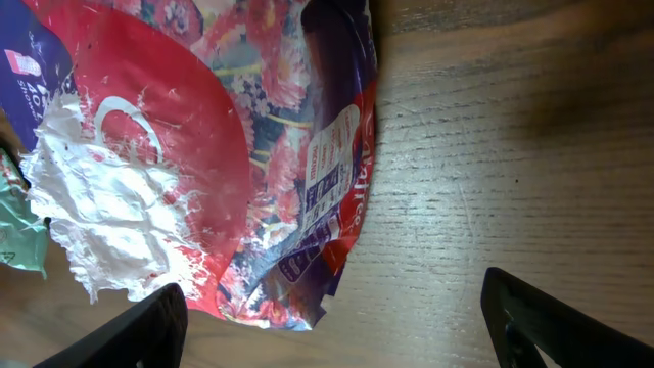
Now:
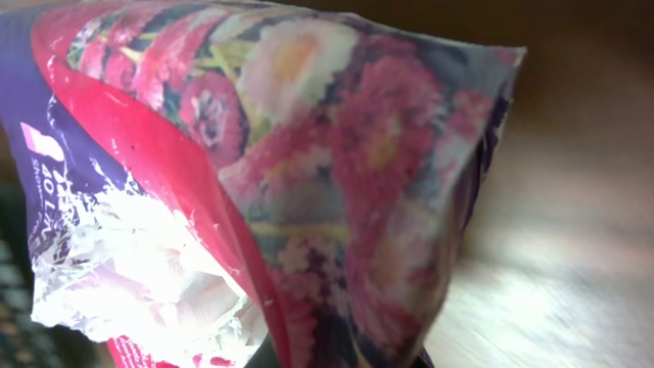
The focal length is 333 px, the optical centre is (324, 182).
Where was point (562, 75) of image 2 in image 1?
out of view
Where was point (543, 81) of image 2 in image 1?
out of view
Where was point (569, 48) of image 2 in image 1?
out of view
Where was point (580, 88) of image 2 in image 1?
out of view
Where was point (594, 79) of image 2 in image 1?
out of view
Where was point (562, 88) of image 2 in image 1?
out of view
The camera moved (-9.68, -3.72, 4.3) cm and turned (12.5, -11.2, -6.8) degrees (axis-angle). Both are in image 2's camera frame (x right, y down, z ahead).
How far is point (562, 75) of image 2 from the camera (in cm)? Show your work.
Match in image 1: out of view, so can't triangulate
Estimated depth ≈ 9.6 cm
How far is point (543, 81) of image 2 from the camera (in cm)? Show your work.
Match in image 1: out of view, so can't triangulate
Estimated depth ≈ 9.9 cm
